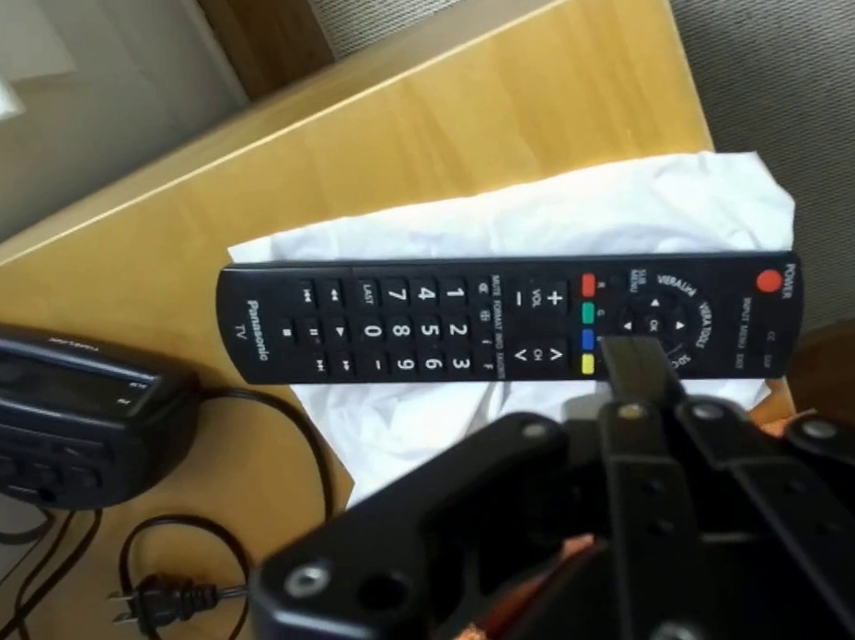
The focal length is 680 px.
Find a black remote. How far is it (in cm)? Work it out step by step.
Position in the image: (467, 319)
Endpoints: (218, 322), (801, 314)
Span in the image = √((801 − 218)² + (322 − 314)²) = 583 px
Real span ≈ 21.3 cm
Distance = focal length × real span ÷ span in the image = 680 × 21.3 ÷ 583 = 24.8 cm
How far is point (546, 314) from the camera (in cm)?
24.8
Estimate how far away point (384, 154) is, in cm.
24.7
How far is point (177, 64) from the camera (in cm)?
92.1
